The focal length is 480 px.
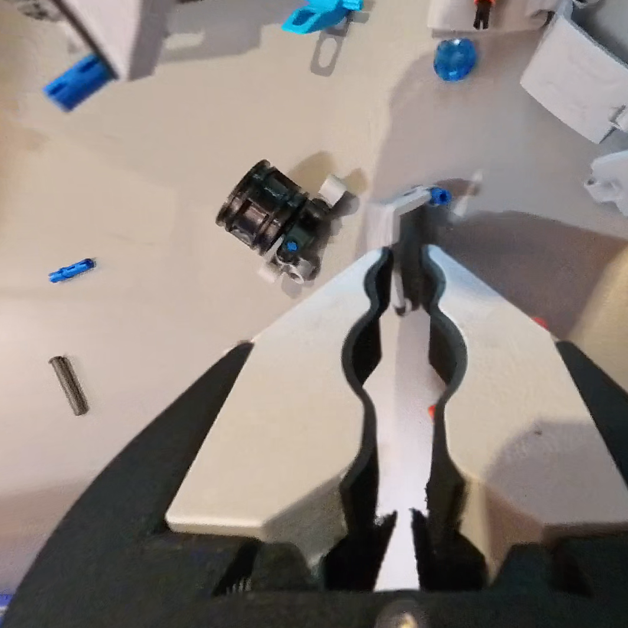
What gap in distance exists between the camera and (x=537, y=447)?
68mm

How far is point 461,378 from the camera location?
0.271 ft

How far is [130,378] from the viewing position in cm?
24.0

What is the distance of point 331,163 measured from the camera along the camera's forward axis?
0.19 metres

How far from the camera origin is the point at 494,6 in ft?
0.52

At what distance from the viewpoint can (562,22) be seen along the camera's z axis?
0.415 feet

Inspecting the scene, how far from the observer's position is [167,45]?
0.24m

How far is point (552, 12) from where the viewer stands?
0.480 feet

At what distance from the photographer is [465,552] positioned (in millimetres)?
154
